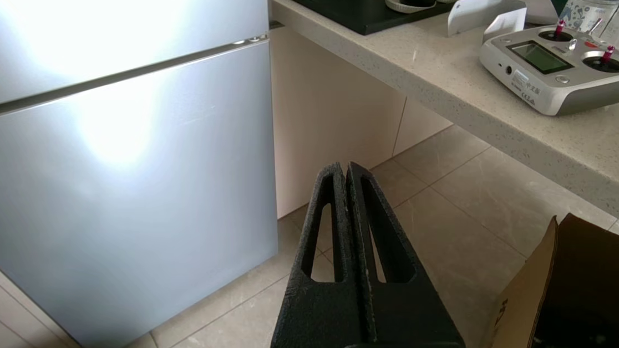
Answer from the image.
Determine whether point <39, 60> is positioned at a distance of less than 0.97 metres from the camera. Answer yes or no.
yes

At what distance from the camera does point <466, 67> appear? Report lengths in meters. Roughly is fine. Reply in plain English.
Estimated at 0.57 metres.

Camera distance of point <539, 60>? Report lengths in meters. Roughly is fine. Reply in plain English.
0.49 metres, roughly.

How far is it from point <60, 314> over to point <184, 298>? Report lengths in meters. Roughly is fine. Reply in plain English.
I get 0.32 metres.

Going by depth from the camera, is point <511, 167> the nearer one relative to point <60, 314>? Answer yes or no.
no

camera-to-point <184, 298> minus camera-to-point <95, 67>? Report lengths in meters. Roughly is fine. Reply in plain English.
0.48 metres farther.

